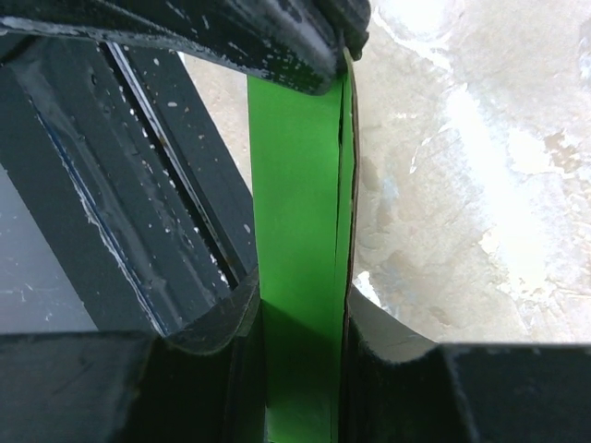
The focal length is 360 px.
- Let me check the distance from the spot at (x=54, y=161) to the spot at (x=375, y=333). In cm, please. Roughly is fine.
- 25 cm
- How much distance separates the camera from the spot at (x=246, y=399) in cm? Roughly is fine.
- 8 cm
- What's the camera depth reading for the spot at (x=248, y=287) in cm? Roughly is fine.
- 11 cm
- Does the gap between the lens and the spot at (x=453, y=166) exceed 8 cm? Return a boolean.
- true
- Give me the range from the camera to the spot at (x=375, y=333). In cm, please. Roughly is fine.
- 8 cm
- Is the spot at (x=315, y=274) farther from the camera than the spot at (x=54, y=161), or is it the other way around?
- the spot at (x=54, y=161)
